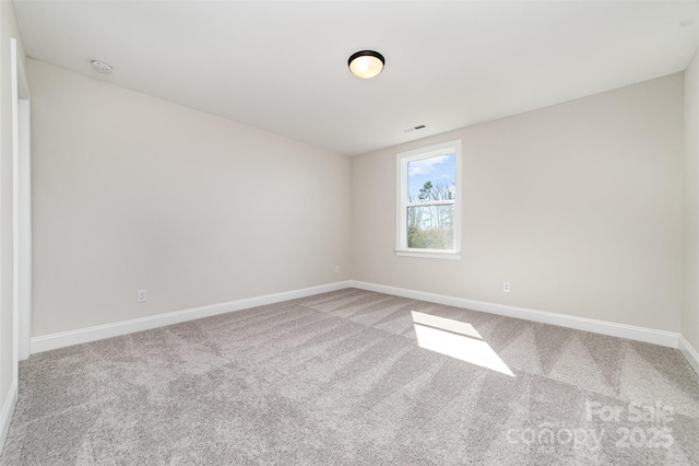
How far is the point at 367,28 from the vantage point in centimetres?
200

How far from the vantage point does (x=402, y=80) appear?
2652 mm

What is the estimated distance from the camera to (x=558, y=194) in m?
3.11

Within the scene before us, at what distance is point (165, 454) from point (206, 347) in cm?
129

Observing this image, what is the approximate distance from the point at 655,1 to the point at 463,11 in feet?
3.94

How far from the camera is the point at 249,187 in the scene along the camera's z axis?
382 centimetres

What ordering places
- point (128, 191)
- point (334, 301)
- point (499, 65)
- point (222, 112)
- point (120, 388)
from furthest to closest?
point (334, 301), point (222, 112), point (128, 191), point (499, 65), point (120, 388)

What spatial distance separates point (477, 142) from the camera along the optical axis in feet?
12.2

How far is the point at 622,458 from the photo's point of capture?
49.9 inches

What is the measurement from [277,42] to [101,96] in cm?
196

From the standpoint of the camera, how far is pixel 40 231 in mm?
2393

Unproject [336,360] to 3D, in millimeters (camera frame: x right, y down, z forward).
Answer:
(-103, 1042, 2252)

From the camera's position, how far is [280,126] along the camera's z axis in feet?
12.5

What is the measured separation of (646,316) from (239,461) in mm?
3630

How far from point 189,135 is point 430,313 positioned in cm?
369

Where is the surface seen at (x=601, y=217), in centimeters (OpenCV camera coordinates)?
(262, -16, 286)

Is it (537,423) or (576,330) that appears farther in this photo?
(576,330)

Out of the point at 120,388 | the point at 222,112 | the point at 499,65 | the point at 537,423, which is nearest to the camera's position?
the point at 537,423

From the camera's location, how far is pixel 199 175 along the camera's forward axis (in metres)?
3.34

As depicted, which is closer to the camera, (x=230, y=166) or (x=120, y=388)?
(x=120, y=388)

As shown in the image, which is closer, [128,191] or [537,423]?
[537,423]

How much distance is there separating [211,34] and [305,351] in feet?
8.65

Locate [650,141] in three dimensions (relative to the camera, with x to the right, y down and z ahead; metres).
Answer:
(2.87, -0.87, 2.62)
